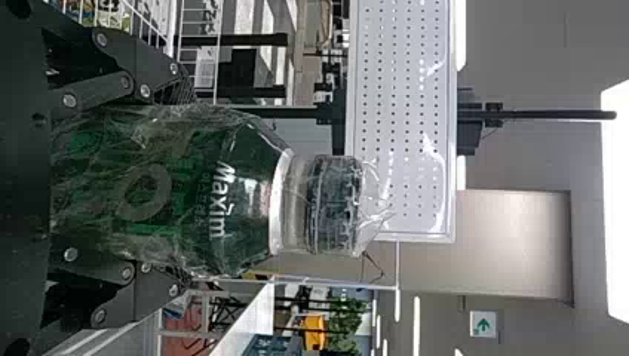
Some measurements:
| estimated depth of the plastic-wrapped green jar located at (x=178, y=193) | 10 cm |
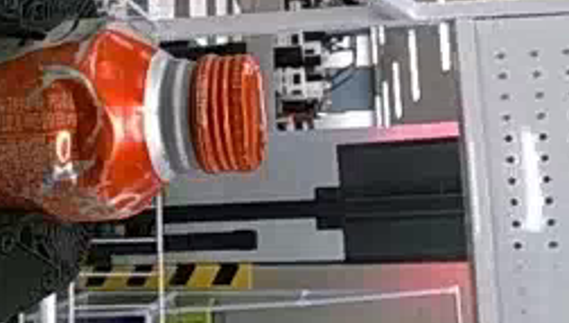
| estimated depth of pixel (x=333, y=245) | 192 cm |
